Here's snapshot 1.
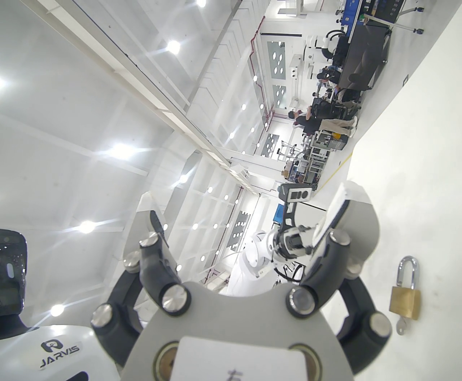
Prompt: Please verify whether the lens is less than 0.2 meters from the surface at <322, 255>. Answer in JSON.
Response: {"estimate": true}

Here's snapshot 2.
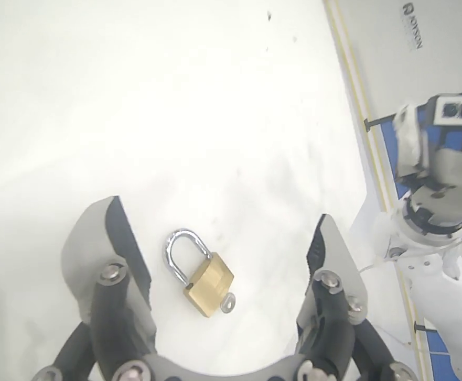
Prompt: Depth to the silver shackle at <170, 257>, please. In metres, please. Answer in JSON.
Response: {"estimate_m": 0.19}

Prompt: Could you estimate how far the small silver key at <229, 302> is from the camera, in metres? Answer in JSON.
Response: {"estimate_m": 0.23}

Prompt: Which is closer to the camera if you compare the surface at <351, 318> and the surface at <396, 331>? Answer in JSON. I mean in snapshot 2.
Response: {"estimate": "surface at <351, 318>"}

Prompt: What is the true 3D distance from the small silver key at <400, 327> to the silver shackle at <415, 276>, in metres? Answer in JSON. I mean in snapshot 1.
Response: {"estimate_m": 0.07}

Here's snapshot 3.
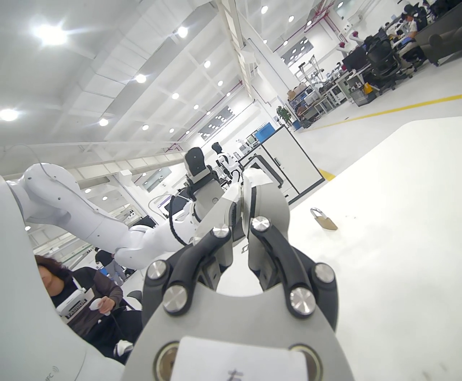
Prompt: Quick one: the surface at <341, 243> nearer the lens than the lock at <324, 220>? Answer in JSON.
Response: {"estimate": true}

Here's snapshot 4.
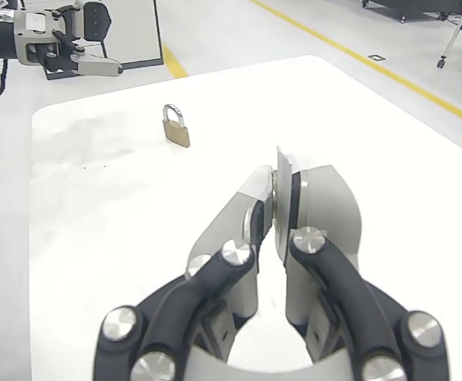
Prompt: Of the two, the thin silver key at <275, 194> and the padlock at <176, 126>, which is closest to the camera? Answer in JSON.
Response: {"estimate": "thin silver key"}

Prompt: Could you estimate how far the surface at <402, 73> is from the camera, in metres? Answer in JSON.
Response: {"estimate_m": 2.24}

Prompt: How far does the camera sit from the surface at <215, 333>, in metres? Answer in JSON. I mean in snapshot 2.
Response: {"estimate_m": 0.22}

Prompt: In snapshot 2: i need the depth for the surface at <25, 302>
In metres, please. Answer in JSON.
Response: {"estimate_m": 0.13}

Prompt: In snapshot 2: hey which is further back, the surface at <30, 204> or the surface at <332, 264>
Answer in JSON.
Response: {"estimate": "surface at <30, 204>"}

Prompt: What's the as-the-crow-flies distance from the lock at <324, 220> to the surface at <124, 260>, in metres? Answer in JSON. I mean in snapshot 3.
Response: {"estimate_m": 0.52}

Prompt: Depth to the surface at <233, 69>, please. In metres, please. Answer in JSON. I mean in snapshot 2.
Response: {"estimate_m": 0.29}

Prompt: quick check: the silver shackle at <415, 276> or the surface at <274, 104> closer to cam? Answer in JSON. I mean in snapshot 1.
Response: {"estimate": "silver shackle at <415, 276>"}

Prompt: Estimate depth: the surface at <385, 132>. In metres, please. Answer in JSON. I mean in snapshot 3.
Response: {"estimate_m": 2.07}

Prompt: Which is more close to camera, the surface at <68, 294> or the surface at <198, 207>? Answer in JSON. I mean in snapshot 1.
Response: {"estimate": "surface at <68, 294>"}

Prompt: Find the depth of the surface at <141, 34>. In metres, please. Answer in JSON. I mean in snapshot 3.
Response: {"estimate_m": 2.73}

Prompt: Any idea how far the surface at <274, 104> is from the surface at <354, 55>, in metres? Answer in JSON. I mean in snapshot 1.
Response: {"estimate_m": 4.53}

